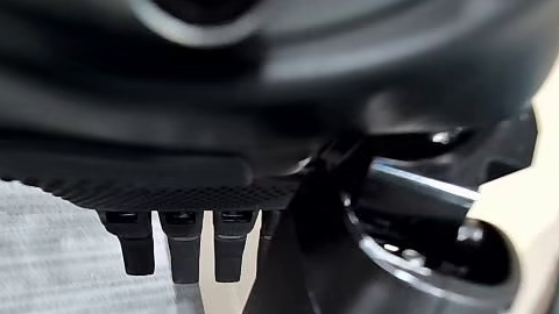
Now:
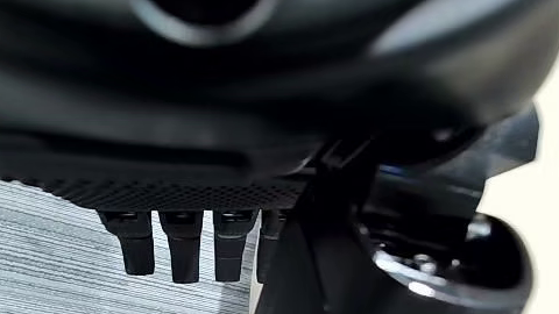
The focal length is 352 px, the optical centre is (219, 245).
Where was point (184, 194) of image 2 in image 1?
on the gripper
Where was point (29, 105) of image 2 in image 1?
on the gripper
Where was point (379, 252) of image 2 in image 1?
on the gripper
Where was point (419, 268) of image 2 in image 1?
on the gripper
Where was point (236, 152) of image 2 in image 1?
on the gripper
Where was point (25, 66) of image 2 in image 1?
on the gripper
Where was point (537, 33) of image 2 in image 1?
on the gripper
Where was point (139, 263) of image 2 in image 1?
on the gripper
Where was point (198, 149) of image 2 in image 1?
on the gripper
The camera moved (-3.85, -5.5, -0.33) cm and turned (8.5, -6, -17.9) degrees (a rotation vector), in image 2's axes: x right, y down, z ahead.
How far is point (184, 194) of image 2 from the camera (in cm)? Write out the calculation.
Match in image 1: it moves with the camera, so can't triangulate
Depth by eye ≈ 8.2 cm
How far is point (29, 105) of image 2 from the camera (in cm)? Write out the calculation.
Match in image 1: it moves with the camera, so can't triangulate
Depth by eye ≈ 5.4 cm
